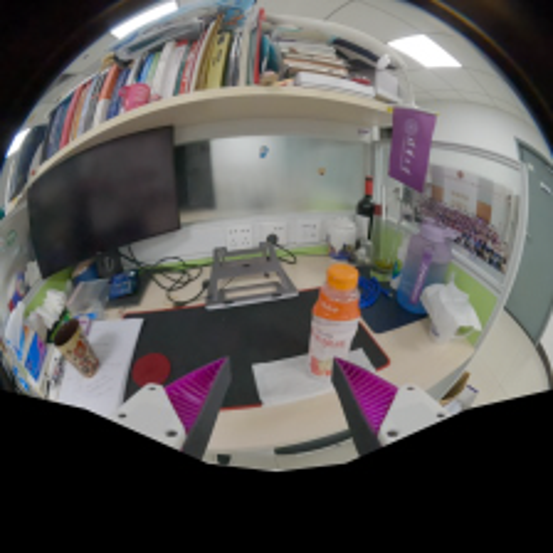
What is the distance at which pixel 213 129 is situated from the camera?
1.723 feet

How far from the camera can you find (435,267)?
1.217 ft

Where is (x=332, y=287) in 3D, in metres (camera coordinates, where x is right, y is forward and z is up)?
(0.064, 0.251, -0.015)

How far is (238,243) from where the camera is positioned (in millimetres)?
696

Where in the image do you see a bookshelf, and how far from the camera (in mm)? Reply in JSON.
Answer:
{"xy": [211, 112], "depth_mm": 397}

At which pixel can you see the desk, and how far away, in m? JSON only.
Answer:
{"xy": [420, 366], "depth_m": 0.315}

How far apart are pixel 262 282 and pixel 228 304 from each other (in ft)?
0.44

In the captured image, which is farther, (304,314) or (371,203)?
(371,203)

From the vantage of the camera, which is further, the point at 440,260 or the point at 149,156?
the point at 149,156

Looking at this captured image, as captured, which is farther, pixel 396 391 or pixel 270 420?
pixel 270 420

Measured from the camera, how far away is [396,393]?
0.08 metres

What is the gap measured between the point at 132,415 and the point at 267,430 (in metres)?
0.25

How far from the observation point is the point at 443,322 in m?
0.32

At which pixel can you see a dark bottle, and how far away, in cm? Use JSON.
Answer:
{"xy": [371, 223], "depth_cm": 67.2}

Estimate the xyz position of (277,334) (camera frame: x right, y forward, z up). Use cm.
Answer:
(0.0, 42.7, -12.0)

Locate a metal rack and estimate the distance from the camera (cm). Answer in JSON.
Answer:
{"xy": [250, 272], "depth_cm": 58.4}

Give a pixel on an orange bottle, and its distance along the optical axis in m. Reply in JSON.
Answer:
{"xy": [334, 319], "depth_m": 0.253}

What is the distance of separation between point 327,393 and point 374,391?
0.25 meters

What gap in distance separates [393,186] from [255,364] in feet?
2.09

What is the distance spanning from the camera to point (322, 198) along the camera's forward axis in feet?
2.34

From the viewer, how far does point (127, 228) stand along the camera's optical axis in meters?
0.50

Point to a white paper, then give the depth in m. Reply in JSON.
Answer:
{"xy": [292, 381], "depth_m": 0.327}

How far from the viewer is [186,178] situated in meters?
0.59
